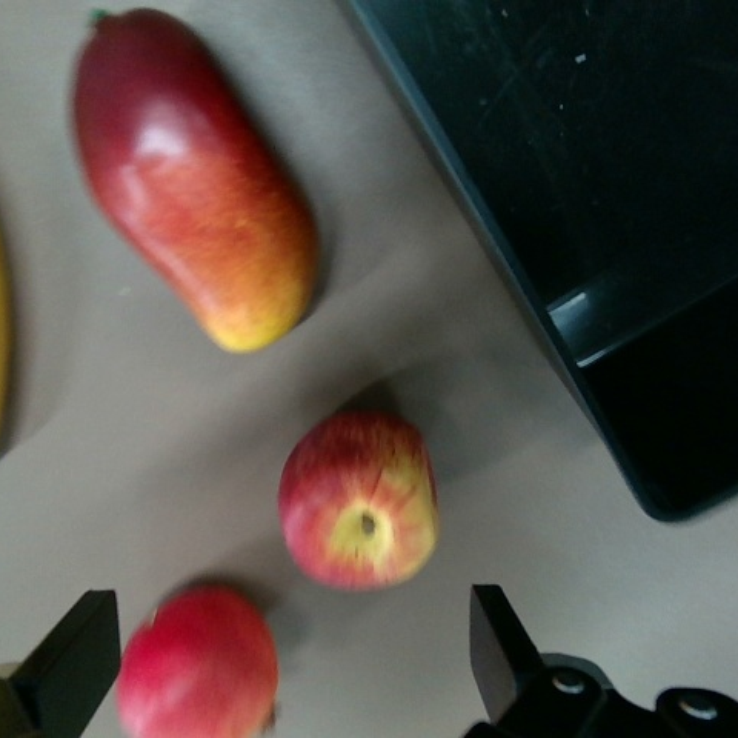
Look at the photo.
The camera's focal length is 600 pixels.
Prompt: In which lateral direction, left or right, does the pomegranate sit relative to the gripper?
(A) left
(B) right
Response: A

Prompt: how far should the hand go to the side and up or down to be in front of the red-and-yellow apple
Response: 1.9cm to the right, 0.8cm up

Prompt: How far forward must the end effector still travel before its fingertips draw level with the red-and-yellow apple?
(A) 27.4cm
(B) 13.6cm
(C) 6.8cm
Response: C

